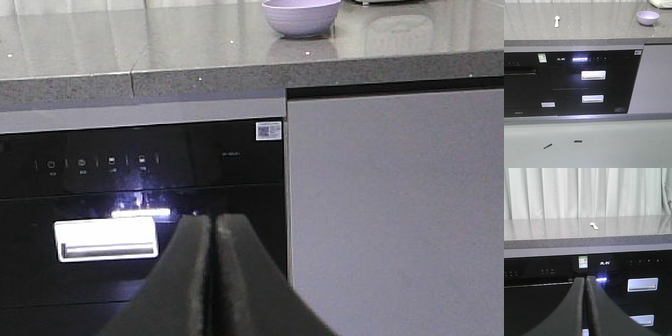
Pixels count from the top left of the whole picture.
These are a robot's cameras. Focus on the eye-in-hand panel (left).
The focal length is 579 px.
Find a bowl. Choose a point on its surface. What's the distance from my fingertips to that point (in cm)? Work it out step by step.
Where the fingertips would meet: pixel (216, 258), depth ≈ 12.0 cm
Bowl: pixel (302, 14), depth ≈ 93.9 cm
Ahead = object depth - fingertip depth = 93.9 - 12.0 = 81.9 cm
Right of the fingertips ≈ 14.1 cm
Down from the fingertips ≈ -19.1 cm
Total distance = sqrt(ahead^2 + right^2 + down^2) = sqrt(81.9^2 + 14.1^2 + (-19.1)^2) = 85.3 cm
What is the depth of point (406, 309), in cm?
99.5
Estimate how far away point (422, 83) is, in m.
0.862
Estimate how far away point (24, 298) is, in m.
0.996
